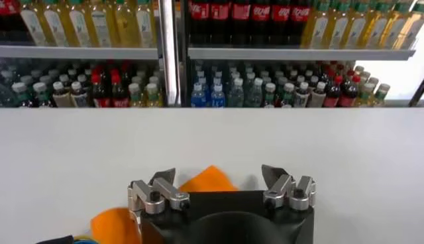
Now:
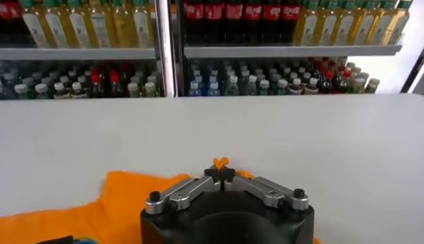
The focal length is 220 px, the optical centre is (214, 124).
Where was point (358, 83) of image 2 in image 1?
[368, 89]
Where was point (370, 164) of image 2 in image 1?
[400, 193]
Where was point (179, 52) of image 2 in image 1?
[182, 52]
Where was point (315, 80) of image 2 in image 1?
[323, 84]
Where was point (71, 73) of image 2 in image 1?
[70, 72]
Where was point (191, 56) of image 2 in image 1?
[195, 57]
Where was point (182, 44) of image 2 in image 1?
[186, 44]
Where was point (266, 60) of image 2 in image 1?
[273, 62]
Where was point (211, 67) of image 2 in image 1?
[215, 68]
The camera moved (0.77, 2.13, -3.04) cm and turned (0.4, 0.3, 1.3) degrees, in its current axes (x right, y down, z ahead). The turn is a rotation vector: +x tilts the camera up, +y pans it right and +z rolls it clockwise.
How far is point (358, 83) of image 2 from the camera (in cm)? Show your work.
Match in image 1: (368, 89)
Lens distortion: small
Corrected for the turn = (368, 89) rotated by (-0.4, -0.3, -1.3) degrees = (365, 87)
Parallax in x = 365 - 358 = 7 px, too small to triangulate
Estimated depth ≈ 96.2 cm
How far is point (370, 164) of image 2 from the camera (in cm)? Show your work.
Match in image 1: (400, 193)
Lens distortion: small
Corrected for the turn = (400, 193) rotated by (-0.4, -0.3, -1.3) degrees = (400, 190)
Parallax in x = 400 - 370 = 30 px
Pixels from centre = 400 - 214 = 186 px
Depth = (focal length × move right - pixels from centre × move ahead) / parallax = (220 × 0.77 - 186 × (-3.04)) / 30 = (169.4 - (-565.44)) / 30 = 734.84 / 30 = 24.5 cm
